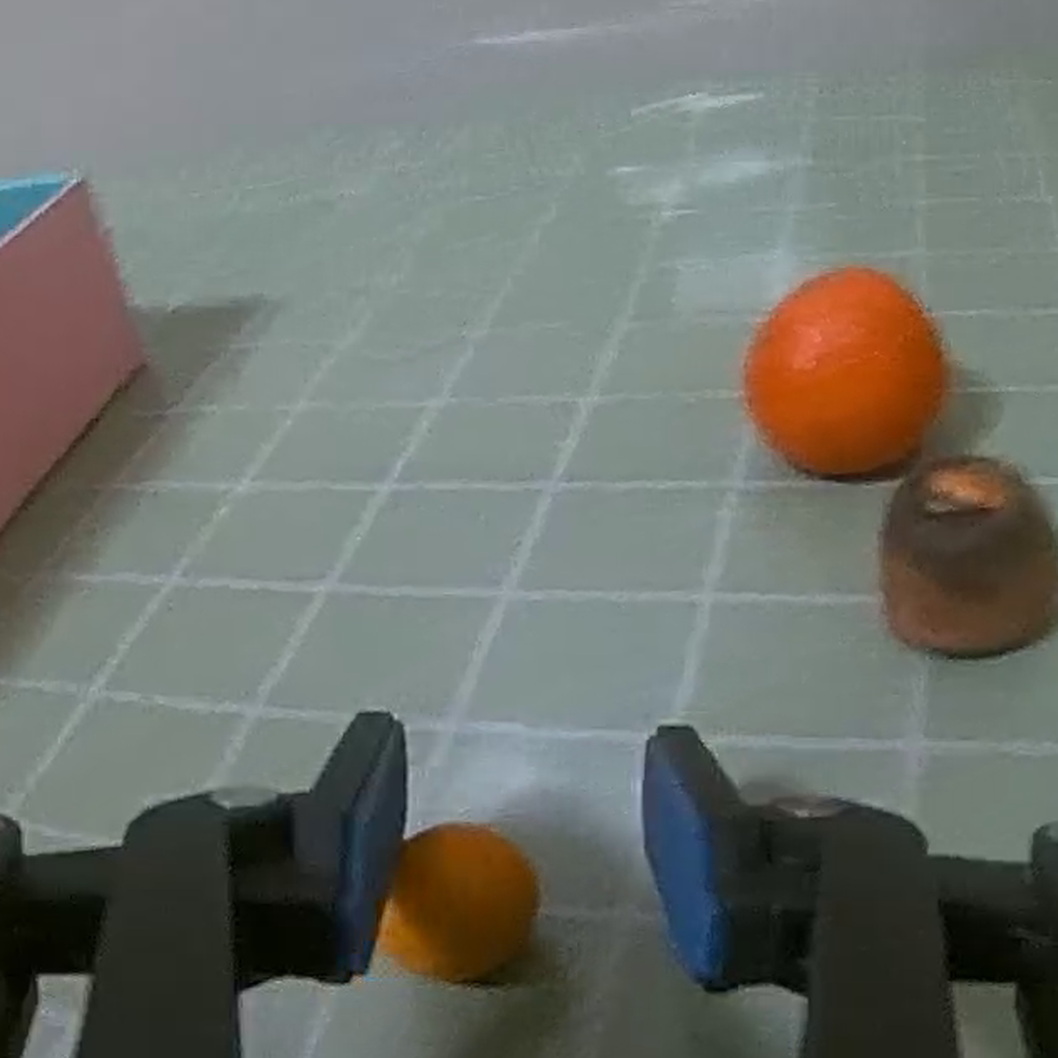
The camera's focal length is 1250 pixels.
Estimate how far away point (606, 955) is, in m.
0.154
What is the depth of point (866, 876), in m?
0.083
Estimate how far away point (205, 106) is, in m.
0.572
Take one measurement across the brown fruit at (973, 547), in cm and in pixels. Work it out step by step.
Real size ≈ 3.1 cm
Endpoints: (973, 456), (973, 658)
Size in pixels = 658 - 456 = 202 px
